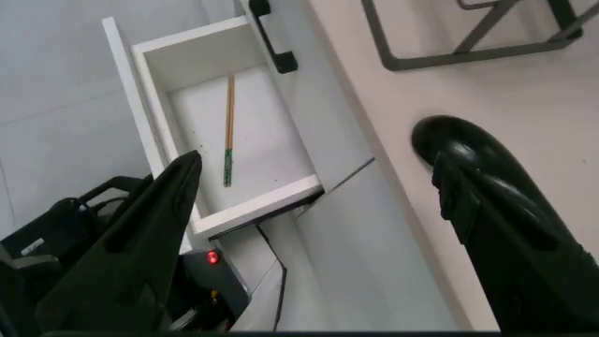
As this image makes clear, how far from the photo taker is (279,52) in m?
0.355

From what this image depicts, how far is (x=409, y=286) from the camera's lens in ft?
0.783

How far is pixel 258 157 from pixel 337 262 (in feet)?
0.814

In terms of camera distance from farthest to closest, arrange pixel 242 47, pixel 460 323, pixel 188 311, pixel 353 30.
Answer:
pixel 188 311 > pixel 242 47 > pixel 353 30 > pixel 460 323

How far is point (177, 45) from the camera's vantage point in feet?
1.660

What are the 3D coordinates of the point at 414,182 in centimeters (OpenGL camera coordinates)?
(7.2, -0.8, -18.6)

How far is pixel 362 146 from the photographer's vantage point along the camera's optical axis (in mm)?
234

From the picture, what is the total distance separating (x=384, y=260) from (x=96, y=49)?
3.868 ft

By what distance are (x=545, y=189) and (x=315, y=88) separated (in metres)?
0.199

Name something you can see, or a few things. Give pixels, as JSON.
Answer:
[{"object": "black spoon", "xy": [460, 149]}]

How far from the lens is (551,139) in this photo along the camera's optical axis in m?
0.204

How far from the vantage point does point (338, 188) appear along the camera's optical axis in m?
0.343

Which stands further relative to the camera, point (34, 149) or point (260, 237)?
point (34, 149)

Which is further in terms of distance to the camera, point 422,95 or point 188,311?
point 188,311

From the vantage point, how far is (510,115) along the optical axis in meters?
0.205

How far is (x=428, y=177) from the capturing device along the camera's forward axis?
0.617 ft

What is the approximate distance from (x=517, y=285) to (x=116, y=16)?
1.324 metres

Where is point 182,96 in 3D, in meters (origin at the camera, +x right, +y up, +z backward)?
(-0.236, 0.150, -0.625)
